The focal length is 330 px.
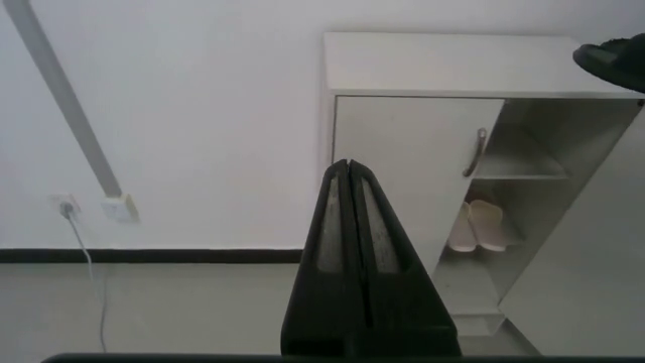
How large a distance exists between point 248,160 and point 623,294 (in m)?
0.695

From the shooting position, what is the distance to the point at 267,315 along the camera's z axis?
0.840 m

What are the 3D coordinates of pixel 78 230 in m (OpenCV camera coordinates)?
(-0.636, 0.119, 0.858)

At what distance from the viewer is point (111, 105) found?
633mm

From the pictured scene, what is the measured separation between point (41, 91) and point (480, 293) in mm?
1008

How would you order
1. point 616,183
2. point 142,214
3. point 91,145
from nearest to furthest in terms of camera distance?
point 616,183, point 91,145, point 142,214

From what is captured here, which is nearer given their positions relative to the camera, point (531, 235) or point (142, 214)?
point (531, 235)

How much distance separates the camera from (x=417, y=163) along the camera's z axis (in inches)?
17.46

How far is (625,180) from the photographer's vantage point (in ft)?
1.501

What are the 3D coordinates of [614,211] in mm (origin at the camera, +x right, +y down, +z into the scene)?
(430, 39, 481)

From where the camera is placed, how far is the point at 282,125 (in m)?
0.671

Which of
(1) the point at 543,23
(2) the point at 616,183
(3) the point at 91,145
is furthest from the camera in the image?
(3) the point at 91,145

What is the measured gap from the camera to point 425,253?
577 mm

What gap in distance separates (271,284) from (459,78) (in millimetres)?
707

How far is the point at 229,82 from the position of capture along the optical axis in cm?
61.2

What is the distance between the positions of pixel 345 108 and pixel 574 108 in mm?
422

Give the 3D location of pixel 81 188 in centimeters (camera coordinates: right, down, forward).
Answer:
(-55.9, 0.8, 76.5)

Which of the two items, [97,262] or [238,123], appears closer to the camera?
[238,123]

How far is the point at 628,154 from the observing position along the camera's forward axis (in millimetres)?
448

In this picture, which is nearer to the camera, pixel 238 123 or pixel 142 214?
pixel 238 123

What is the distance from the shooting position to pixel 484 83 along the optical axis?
1.290ft

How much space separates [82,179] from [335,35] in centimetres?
64.9

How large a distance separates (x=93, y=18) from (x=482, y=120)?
618mm
